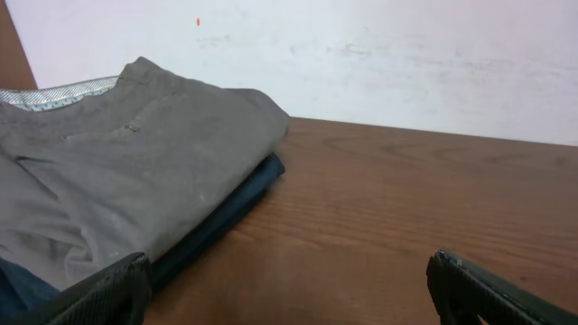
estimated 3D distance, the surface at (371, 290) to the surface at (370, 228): 8.6 centimetres
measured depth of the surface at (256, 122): 30.2 centimetres
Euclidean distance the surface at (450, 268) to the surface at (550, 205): 48.1 centimetres
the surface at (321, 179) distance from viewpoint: 42.9 centimetres
